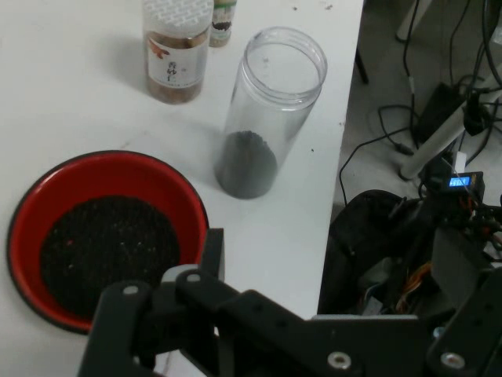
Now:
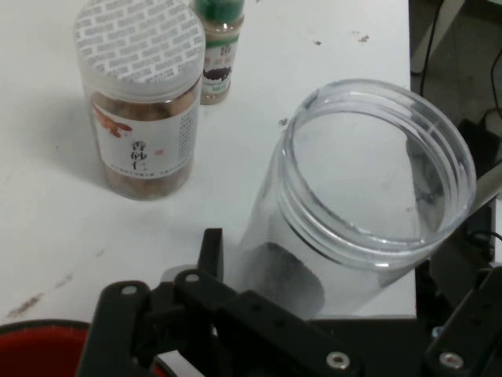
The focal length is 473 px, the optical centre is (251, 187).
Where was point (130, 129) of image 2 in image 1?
[168, 54]
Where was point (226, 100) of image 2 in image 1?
[227, 46]
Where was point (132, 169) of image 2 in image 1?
[167, 80]
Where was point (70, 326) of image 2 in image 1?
[136, 154]
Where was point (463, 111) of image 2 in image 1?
[440, 76]
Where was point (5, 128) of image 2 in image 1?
[86, 54]
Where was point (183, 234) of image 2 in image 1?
[195, 126]
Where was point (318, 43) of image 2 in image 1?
[295, 9]
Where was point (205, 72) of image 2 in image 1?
[214, 24]
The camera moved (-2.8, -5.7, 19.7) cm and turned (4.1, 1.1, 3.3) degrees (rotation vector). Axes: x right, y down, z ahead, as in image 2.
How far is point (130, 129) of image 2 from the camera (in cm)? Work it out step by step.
Match in image 1: (168, 54)
Lens distortion: small
With the camera's turn undone = (168, 54) rotated by (-4.1, -1.1, -3.3) degrees = (154, 95)
Disparity in y = 95 − 129 = -34 px
Pixels from centre = 95 − 187 = -92 px
Depth = (focal length × move down − pixels from centre × move ahead) / disparity = (473 × (-5.7) − (-92) × 19.7) / (-34) = (-2696.1 − (-1812.4)) / (-34) = -883.7 / (-34) = 26.0 cm
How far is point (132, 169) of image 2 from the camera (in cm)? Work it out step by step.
Match in image 1: (167, 80)
Lens distortion: small
With the camera's turn undone = (167, 80) rotated by (-4.1, -1.1, -3.3) degrees = (154, 120)
Disparity in y = 120 − 169 = -49 px
Pixels from centre = 120 − 187 = -67 px
Depth = (focal length × move down − pixels from centre × move ahead) / disparity = (473 × (-5.7) − (-67) × 19.7) / (-49) = (-2696.1 − (-1319.9)) / (-49) = -1376.2 / (-49) = 28.1 cm
